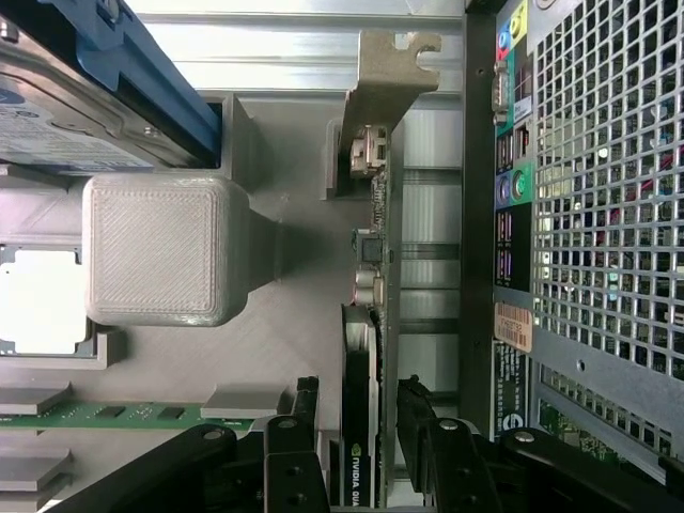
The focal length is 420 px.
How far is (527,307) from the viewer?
174mm

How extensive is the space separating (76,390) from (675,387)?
0.814 ft

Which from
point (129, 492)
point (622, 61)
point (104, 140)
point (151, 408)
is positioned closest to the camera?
point (129, 492)

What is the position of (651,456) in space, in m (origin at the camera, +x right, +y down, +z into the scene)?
(0.079, 0.050, 0.107)

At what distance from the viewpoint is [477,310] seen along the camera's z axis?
209 mm

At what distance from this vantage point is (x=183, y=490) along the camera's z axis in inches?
3.29

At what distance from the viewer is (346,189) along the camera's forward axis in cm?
20.8

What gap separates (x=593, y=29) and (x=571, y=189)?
5.0cm

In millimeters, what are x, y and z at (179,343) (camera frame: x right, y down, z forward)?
(-84, 42, 217)

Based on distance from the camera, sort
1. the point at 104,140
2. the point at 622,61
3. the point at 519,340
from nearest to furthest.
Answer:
the point at 622,61 < the point at 104,140 < the point at 519,340

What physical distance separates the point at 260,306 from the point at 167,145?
9.7 centimetres

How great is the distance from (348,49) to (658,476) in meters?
0.216

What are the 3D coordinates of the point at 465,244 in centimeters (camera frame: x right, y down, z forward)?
(6.1, -0.9, 20.8)

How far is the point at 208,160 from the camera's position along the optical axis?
0.573 ft

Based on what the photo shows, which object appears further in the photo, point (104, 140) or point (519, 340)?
point (519, 340)

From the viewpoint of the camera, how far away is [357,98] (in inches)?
4.25

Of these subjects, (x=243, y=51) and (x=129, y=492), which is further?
(x=243, y=51)

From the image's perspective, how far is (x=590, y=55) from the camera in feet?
0.435

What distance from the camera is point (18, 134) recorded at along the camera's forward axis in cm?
13.3

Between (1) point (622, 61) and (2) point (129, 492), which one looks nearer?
(2) point (129, 492)

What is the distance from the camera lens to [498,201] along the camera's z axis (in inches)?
7.94

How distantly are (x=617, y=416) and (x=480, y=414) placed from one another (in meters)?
0.094

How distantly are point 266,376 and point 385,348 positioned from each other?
0.098 metres
